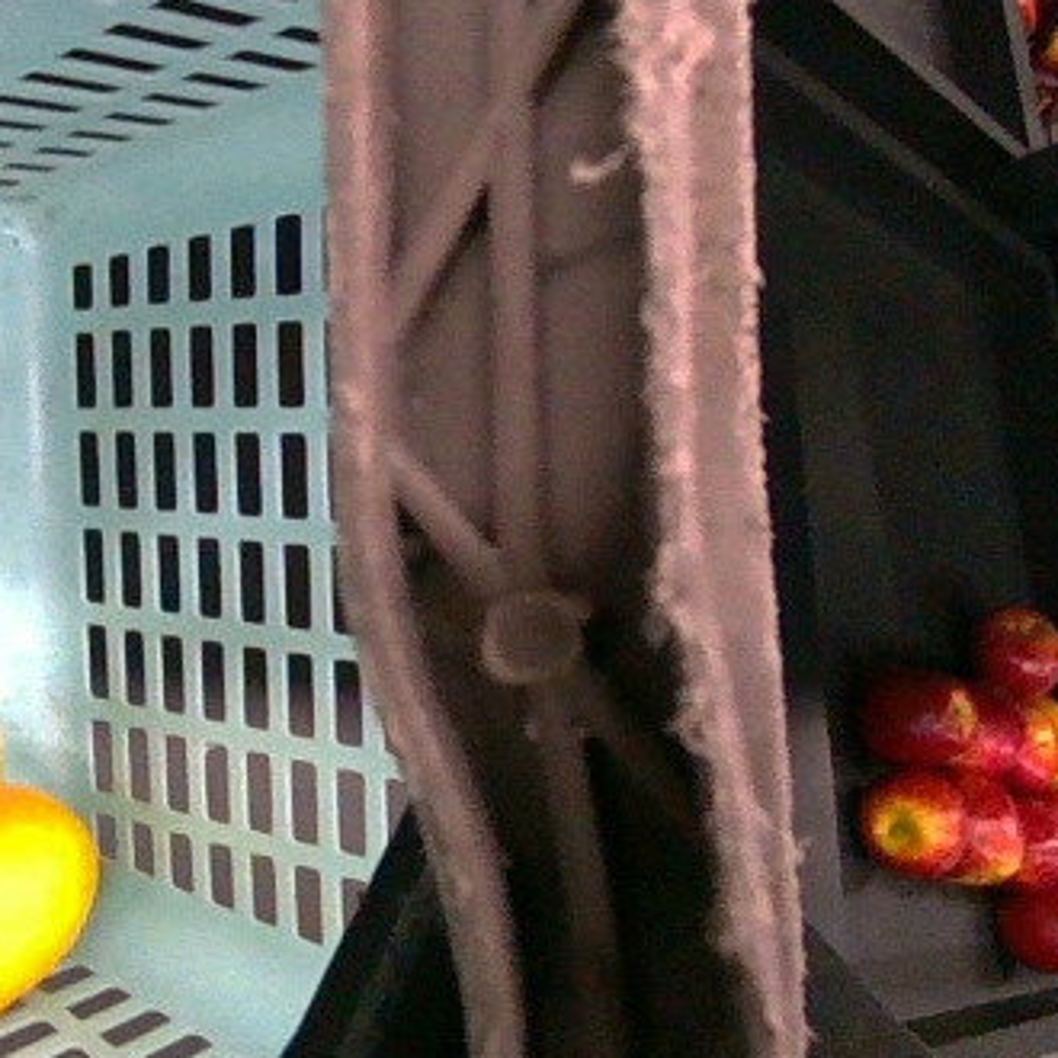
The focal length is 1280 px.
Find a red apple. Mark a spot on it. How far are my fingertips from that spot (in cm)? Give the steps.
Where the fingertips would meet: pixel (539, 708), depth ≈ 10.2 cm
Red apple: pixel (918, 828), depth ≈ 86.0 cm
Forward = object depth - fingertip depth = 86.0 - 10.2 = 75.8 cm
Right of the fingertips ≈ 33.3 cm
Down from the fingertips ≈ 22.0 cm
Distance = √(forward² + right² + down²) = √(75.8² + 33.3² + 22.0²) = 85.7 cm
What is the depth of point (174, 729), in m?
0.339
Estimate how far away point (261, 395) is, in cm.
30.6
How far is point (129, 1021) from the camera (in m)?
0.314
